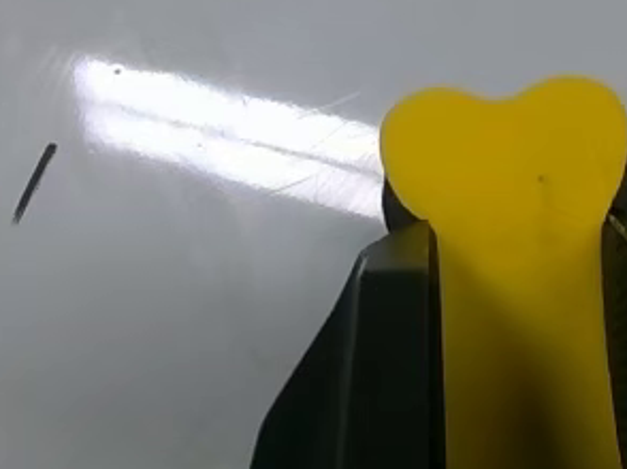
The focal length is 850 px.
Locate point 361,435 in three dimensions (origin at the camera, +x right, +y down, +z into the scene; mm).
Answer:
(4, 15, 66)

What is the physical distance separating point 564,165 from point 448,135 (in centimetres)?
1.5

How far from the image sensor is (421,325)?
7.3 cm

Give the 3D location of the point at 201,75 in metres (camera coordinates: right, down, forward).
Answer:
(-0.020, -0.030, 0.158)

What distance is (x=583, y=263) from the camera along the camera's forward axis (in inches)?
3.84

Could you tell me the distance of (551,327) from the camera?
3.81 inches

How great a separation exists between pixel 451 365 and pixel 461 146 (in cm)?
2.7

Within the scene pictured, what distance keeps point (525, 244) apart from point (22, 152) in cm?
10.5

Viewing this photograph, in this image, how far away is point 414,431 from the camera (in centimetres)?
6.5

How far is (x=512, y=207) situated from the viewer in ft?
0.331

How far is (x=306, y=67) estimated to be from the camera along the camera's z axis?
0.500ft

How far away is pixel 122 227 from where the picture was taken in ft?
0.514

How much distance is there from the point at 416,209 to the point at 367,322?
32mm

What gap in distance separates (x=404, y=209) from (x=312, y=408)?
0.130 ft

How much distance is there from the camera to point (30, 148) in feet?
0.544

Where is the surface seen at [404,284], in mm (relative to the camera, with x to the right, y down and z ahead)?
(9, 5, 79)

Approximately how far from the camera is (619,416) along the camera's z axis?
0.090 m
